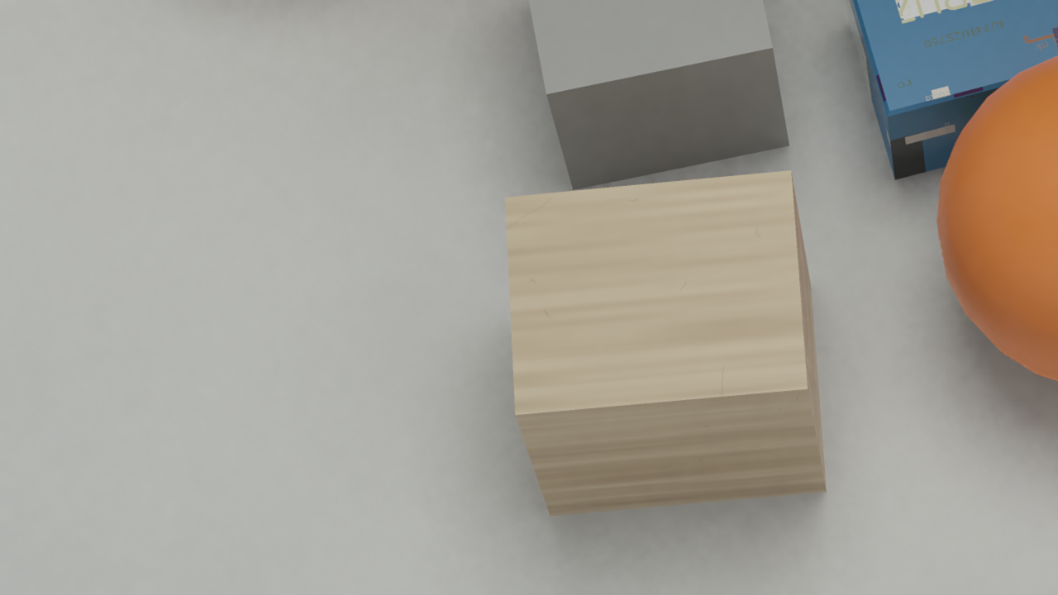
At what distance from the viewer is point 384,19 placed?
101.6cm

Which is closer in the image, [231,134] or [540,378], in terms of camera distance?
[540,378]

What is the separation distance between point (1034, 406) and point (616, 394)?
10.1cm

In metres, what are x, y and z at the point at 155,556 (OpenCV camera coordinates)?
(-0.079, 0.055, 0.972)

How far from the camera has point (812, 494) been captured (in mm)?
959

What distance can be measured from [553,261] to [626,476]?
5.1 cm

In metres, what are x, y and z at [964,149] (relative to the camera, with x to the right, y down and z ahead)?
(0.088, -0.030, 0.931)

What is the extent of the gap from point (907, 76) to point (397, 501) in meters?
0.14

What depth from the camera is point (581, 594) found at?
0.96m

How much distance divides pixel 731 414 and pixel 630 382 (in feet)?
0.07

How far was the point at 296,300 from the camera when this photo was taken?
0.99 m

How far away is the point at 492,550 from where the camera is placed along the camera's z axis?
96.3 centimetres

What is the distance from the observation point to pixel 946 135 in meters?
0.97

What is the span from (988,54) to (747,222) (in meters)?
0.07

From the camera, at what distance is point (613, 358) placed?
0.91 meters

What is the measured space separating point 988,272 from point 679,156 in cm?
9.3

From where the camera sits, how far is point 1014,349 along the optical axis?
931 mm

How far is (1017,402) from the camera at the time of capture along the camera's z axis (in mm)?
961

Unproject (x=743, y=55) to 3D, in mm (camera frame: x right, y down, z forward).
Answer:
(44, -50, 949)

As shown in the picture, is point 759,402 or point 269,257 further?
point 269,257
